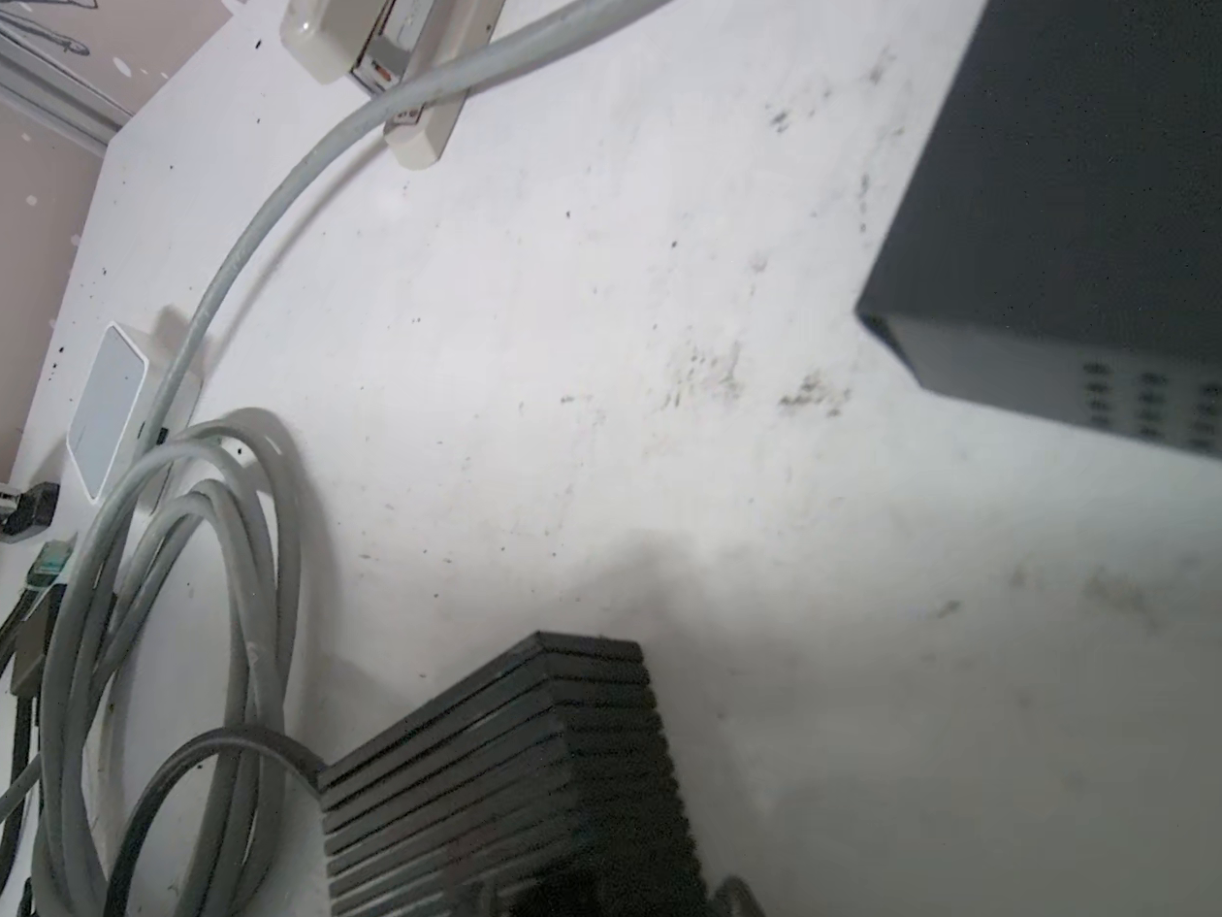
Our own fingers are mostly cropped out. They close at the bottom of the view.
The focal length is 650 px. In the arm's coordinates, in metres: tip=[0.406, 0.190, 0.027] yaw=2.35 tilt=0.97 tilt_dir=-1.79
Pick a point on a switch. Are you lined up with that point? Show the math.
Switch: at (485, 756)
Going straight down, the gripper lands at: (600, 913)
Error right in the image ≈ -0.019 m
Error up in the image ≈ 0.020 m
Image right, in the arm's axes = (cos(yaw), sin(yaw)) = (cos(2.35), sin(2.35)) = (-0.703, 0.711)
Image up, in the arm's axes = (-sin(yaw), cos(yaw)) = (-0.711, -0.703)
Move = error right × image right + error up × image up = -0.019 × (-0.703, 0.711) + 0.020 × (-0.711, -0.703) = (-0.001, -0.028) m
New position = tip + move = (0.406, 0.190) + (-0.001, -0.028) = (0.405, 0.162) m
Length of the move = √((-0.001)² + (-0.028)²) = 0.028 m
Lined up (within 0.02 m)? 0.028 ≥ 0.02, so no
